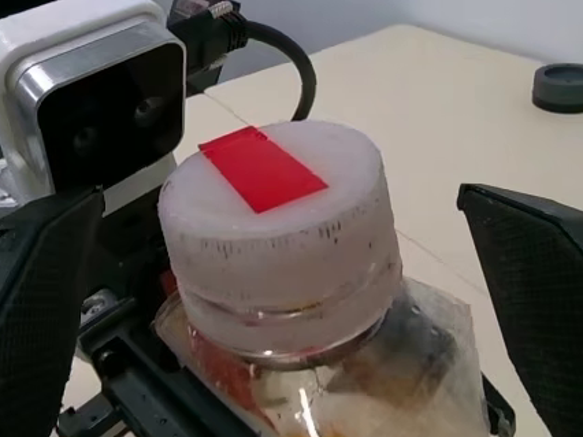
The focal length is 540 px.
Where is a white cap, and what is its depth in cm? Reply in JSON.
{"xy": [286, 281], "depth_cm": 9.0}
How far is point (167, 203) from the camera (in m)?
0.105
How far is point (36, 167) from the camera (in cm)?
13.1
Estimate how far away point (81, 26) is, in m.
0.128
